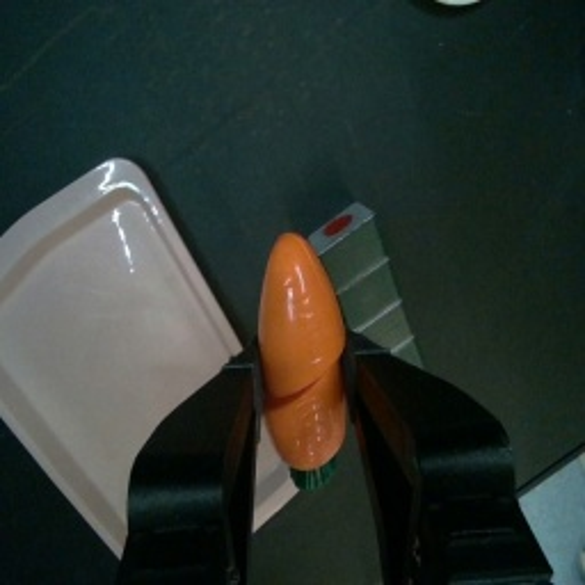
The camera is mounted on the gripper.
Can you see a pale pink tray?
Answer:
yes
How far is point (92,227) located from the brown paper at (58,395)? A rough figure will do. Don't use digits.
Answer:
no brown paper in this image
